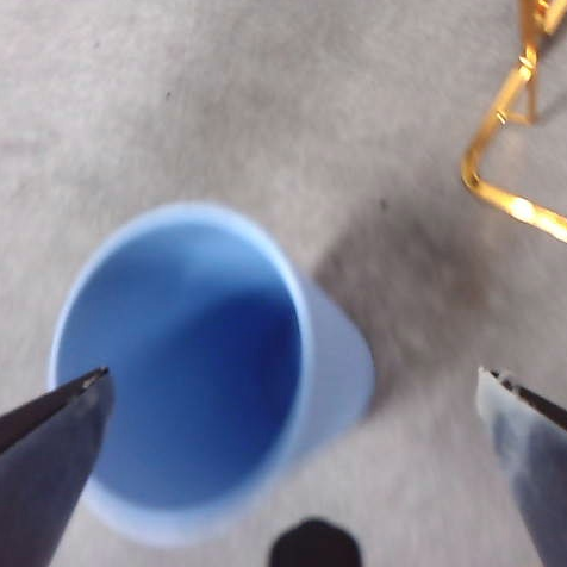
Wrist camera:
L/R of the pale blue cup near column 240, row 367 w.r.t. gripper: left
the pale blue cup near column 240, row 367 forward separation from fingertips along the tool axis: 96 mm
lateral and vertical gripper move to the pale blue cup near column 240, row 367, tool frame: left 30 mm / down 46 mm
